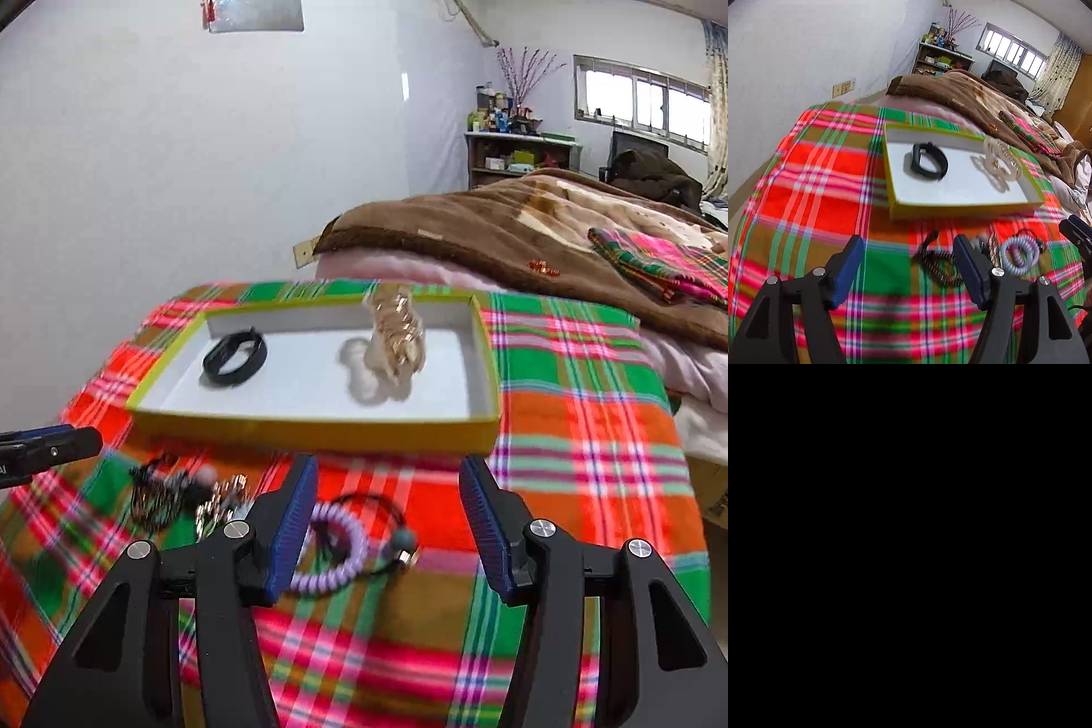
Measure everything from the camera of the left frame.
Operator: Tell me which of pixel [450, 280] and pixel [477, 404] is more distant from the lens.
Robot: Pixel [450, 280] is the farther one.
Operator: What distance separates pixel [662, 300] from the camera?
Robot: I'd estimate 392 mm.
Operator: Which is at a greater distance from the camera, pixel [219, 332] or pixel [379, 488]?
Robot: Pixel [219, 332] is the more distant one.
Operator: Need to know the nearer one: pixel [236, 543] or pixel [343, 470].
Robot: It looks like pixel [236, 543] is nearer.
